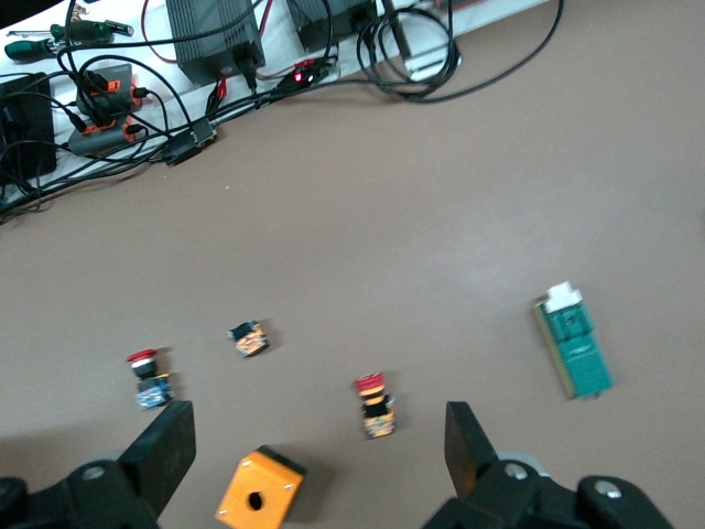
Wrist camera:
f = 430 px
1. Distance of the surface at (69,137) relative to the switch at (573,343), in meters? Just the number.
0.810
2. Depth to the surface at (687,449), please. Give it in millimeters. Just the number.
503
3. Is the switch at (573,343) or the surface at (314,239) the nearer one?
switch at (573,343)
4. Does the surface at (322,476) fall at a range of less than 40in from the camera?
yes
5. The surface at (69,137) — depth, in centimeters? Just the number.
69.1
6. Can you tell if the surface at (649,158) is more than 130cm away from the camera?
no
